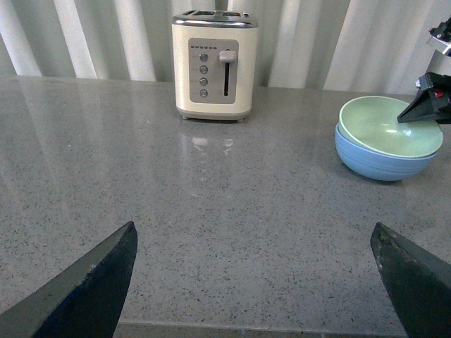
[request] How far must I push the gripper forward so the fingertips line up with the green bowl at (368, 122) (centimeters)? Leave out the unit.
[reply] 34.5
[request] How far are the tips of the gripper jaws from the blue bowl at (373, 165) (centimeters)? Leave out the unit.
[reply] 32.2
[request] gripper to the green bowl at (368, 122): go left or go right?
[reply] right
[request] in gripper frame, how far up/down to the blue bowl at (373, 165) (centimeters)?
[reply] down: 10.3
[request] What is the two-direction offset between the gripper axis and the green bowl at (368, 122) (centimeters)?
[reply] right: 21.9; down: 8.3
